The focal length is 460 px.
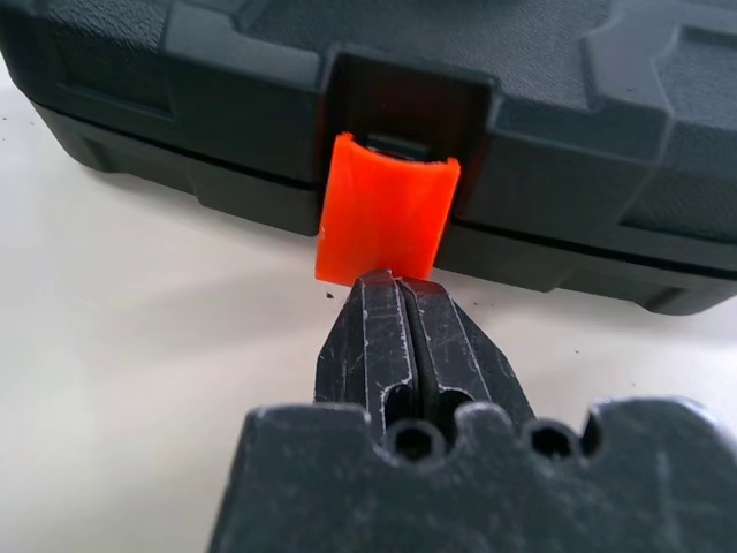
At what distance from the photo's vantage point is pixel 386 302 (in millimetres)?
81

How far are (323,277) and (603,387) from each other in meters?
0.081

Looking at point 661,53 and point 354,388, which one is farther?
point 661,53

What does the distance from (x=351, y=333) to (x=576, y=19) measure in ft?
0.286

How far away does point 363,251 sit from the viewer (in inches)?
3.86

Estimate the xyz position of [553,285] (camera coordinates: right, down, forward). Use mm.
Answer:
(54, 4, 129)

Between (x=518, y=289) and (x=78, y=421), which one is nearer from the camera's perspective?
(x=78, y=421)

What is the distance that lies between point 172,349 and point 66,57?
0.071m

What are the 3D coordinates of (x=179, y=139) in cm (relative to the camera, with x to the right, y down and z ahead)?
(-4.5, -3.2, 10.9)

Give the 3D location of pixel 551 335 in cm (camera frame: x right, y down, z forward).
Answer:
(5.3, 1.8, 12.8)

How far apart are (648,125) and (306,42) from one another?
6.9cm

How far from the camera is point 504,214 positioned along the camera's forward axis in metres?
0.103

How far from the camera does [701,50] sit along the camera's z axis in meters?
0.100

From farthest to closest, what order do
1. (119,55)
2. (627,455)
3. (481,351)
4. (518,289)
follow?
(518,289)
(119,55)
(481,351)
(627,455)

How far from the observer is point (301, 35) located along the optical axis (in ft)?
0.298

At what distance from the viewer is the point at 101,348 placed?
115 millimetres

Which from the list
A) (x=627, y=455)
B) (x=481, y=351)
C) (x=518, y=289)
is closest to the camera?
(x=627, y=455)

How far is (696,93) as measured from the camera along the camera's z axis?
92 mm

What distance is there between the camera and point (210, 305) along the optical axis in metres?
0.124

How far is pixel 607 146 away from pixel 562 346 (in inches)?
2.38

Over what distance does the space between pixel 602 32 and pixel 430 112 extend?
44 millimetres

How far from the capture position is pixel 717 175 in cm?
8.9
